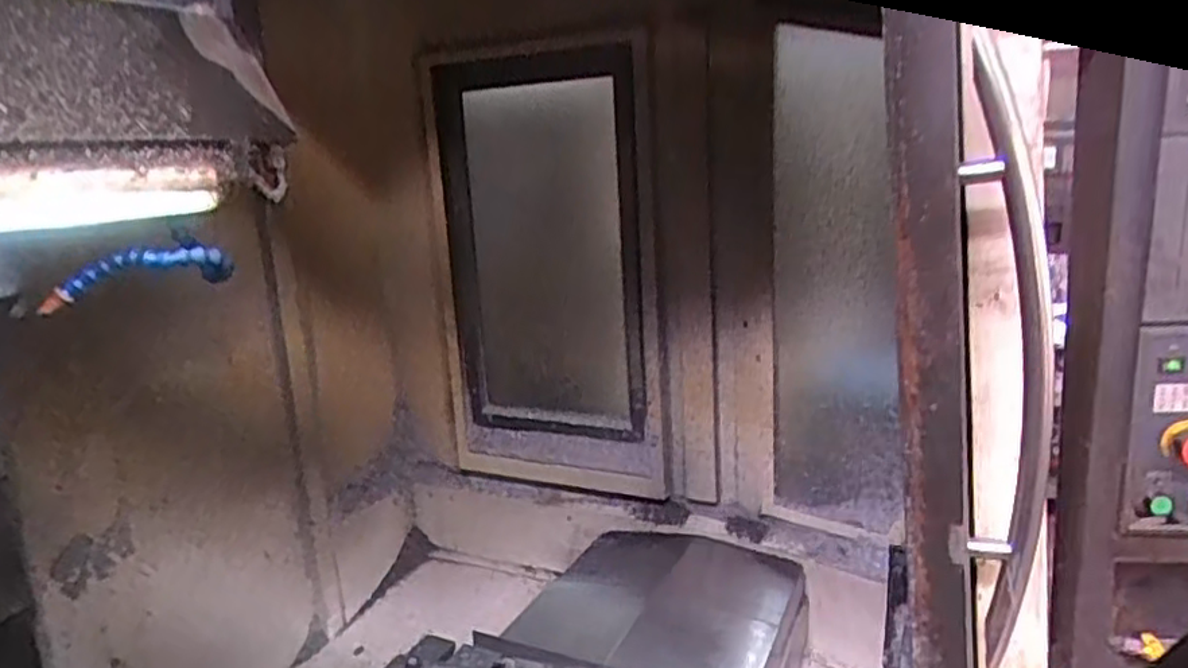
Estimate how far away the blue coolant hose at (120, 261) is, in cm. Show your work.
Endpoints: (38, 306), (234, 269)
Physical size ≈ 20.6 cm
Apparent size = √((234 - 38)² + (306 - 269)²) = 199 px
Focal length ≈ 770 px
Distance = focal length · physical size / apparent size = 770 · 20.6 / 199 = 79.7 cm
